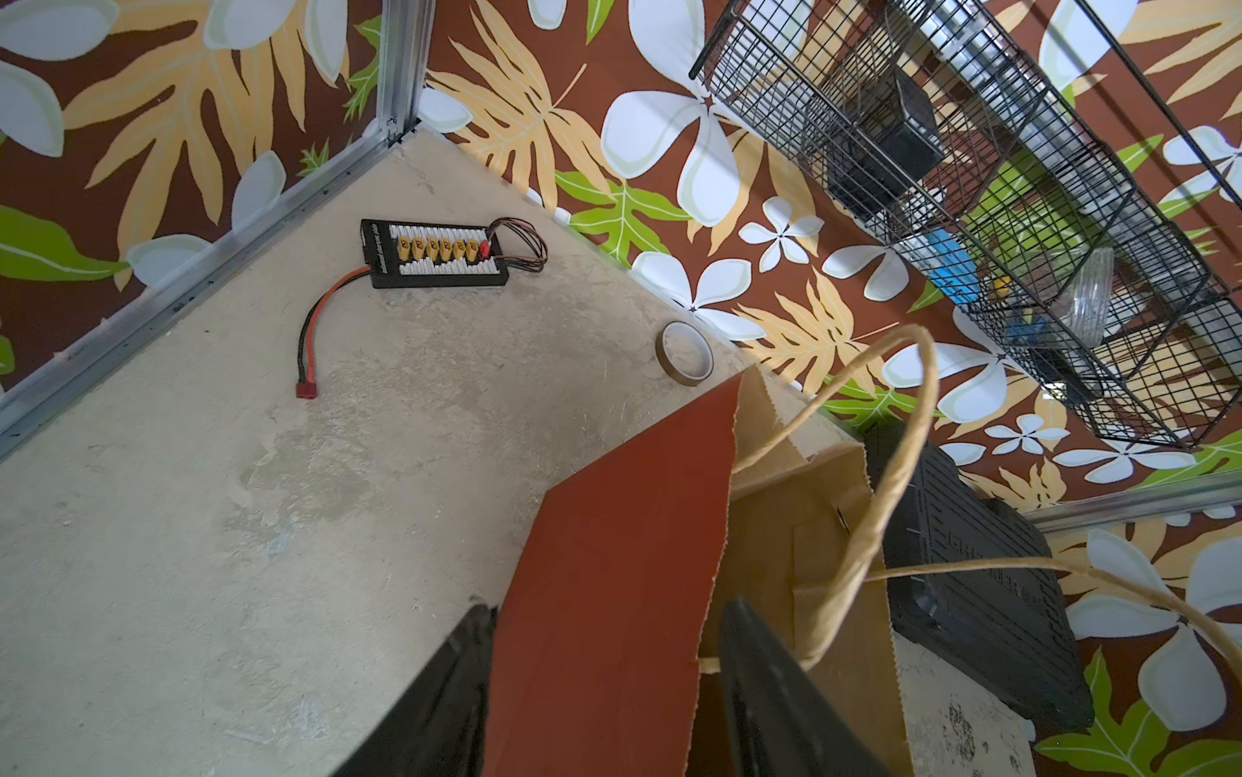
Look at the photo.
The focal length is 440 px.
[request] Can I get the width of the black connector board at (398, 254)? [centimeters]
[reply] 6.8 cm or so.
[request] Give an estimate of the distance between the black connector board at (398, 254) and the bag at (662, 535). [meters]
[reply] About 0.383 m.
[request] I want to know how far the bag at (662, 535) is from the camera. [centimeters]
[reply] Around 21.0 cm.
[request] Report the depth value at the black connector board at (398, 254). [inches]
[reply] I'd say 17.3 in.
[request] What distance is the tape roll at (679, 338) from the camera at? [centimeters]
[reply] 60.7 cm from the camera.
